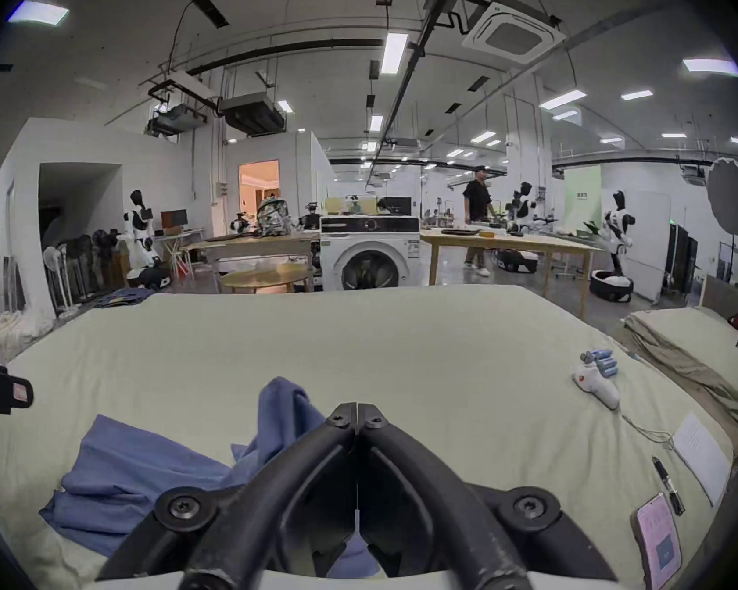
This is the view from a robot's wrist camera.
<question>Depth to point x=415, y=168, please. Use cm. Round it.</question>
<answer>732 centimetres</answer>
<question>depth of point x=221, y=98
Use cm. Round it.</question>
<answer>390 centimetres</answer>
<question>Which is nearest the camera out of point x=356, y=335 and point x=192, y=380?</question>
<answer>point x=192, y=380</answer>
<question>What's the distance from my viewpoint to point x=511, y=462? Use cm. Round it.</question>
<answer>26 centimetres</answer>
